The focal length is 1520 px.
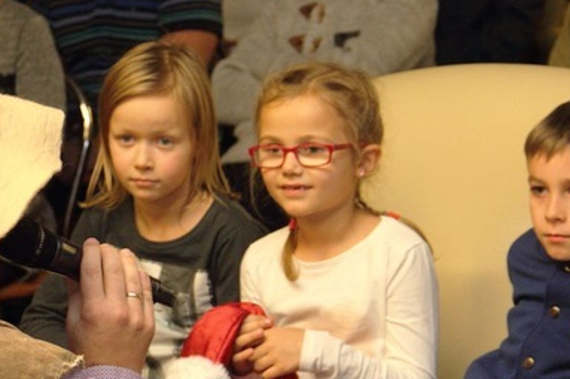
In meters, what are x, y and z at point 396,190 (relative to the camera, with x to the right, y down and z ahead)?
(0.22, 0.00, 3.06)

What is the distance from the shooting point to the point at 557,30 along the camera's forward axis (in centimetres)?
416

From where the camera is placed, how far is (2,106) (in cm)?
154

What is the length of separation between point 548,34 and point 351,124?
1545 mm

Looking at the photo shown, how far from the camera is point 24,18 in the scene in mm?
3753

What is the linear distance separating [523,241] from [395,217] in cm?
26

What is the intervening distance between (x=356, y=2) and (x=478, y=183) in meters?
1.03

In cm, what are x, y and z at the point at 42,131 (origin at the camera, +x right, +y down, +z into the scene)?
(-25, -6, 155)

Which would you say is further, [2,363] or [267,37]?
[267,37]

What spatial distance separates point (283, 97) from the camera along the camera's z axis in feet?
9.18

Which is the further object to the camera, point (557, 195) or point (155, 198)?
point (155, 198)

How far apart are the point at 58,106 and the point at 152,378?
2.94 ft

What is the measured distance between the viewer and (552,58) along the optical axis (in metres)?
3.79

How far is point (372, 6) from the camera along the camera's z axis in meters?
3.83

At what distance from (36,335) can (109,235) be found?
248 mm

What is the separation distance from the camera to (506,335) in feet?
9.39

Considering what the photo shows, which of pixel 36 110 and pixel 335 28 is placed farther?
pixel 335 28

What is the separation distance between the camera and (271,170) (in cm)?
277

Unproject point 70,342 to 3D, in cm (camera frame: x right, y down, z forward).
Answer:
(-24, 17, 166)

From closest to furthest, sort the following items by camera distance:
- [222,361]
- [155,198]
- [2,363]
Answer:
[2,363] < [222,361] < [155,198]

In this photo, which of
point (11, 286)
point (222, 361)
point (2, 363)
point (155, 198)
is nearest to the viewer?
point (2, 363)

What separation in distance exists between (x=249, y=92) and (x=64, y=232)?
2.04 feet

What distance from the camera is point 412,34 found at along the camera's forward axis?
3758 mm
